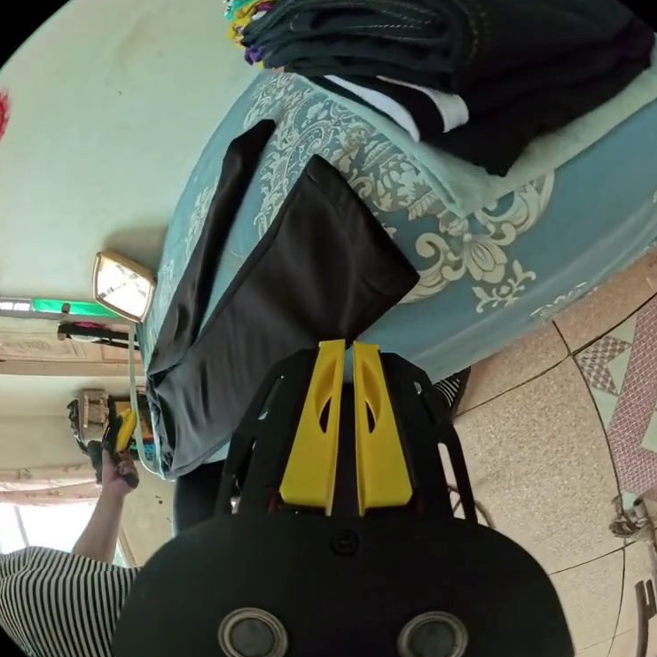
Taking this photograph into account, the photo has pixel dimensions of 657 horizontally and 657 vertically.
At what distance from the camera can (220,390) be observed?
0.39 meters

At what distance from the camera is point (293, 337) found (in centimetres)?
26.0

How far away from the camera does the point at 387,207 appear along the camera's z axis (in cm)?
19.6

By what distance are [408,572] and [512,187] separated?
180 mm

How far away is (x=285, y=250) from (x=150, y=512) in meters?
3.63

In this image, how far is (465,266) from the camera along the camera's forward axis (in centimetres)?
16.2

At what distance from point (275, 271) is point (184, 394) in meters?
0.46

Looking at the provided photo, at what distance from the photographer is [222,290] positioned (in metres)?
0.44

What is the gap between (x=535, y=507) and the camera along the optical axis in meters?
0.42

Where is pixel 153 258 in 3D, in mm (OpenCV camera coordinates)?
(-906, -376, 1096)

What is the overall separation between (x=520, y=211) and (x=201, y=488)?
0.79 meters

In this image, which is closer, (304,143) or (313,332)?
(313,332)

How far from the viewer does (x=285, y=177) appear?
1.070ft

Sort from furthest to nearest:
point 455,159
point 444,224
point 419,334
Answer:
point 419,334
point 444,224
point 455,159

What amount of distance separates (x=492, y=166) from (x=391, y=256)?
9.8cm

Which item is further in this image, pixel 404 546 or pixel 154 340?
pixel 154 340

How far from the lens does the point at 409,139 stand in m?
0.13

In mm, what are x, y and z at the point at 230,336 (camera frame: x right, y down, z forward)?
(-155, 11, 375)

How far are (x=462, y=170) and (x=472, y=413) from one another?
0.67 meters

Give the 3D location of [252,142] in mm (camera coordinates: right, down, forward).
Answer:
(-147, -350, 386)

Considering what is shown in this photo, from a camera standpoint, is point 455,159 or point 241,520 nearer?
point 241,520

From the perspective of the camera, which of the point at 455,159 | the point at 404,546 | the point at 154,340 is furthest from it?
the point at 154,340

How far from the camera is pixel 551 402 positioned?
0.45 metres
